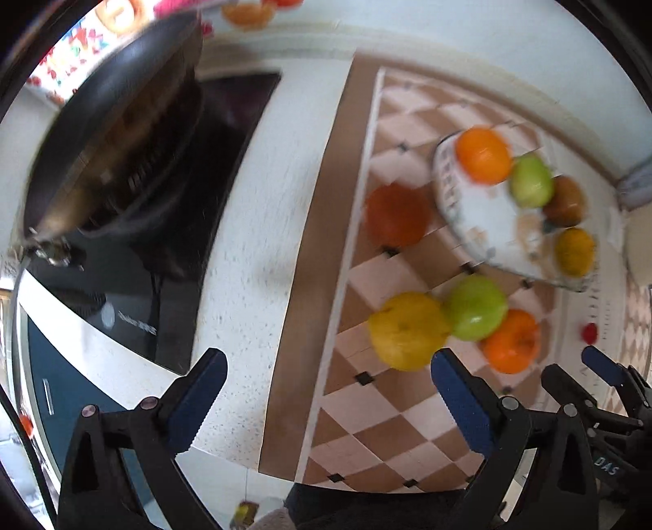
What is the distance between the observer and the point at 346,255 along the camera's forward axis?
22.7cm

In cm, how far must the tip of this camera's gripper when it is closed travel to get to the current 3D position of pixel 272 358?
11.1

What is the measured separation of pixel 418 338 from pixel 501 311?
3.33 inches

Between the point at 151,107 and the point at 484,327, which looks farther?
the point at 484,327

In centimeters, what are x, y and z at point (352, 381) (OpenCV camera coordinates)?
(2.2, 9.5, 21.3)

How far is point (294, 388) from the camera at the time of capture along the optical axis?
0.214 meters

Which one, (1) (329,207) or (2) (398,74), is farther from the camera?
(2) (398,74)

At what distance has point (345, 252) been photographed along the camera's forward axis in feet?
0.747

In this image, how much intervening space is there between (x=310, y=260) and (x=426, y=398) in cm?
17.4

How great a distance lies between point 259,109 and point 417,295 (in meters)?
0.281

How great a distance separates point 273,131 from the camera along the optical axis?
0.250m

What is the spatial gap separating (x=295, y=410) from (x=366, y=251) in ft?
0.542

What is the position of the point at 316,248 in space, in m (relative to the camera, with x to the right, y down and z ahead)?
(-0.011, -0.026, 0.229)

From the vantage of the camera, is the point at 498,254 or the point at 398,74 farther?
the point at 398,74

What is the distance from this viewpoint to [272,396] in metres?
0.213

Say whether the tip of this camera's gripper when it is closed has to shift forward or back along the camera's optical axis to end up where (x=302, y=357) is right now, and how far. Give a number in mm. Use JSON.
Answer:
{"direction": "forward", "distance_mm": 87}

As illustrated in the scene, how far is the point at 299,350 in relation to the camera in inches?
8.60

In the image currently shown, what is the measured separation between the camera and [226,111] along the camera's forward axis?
0.255m

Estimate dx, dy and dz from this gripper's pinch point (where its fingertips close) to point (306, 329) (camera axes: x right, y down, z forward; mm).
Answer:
(-19, 13, 90)

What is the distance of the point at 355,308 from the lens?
221 millimetres

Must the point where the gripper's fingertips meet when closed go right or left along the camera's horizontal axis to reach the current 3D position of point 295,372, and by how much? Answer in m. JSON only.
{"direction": "left", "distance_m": 0.029}

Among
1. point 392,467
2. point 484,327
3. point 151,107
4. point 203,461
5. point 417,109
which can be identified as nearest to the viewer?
point 151,107

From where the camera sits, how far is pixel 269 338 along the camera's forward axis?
222 mm

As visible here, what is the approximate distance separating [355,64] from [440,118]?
0.148 metres

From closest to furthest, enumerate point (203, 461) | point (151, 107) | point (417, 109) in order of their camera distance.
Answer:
point (151, 107) → point (417, 109) → point (203, 461)

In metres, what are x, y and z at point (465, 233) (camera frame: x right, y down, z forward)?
(0.132, -0.041, 0.212)

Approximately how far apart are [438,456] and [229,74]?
0.580 meters
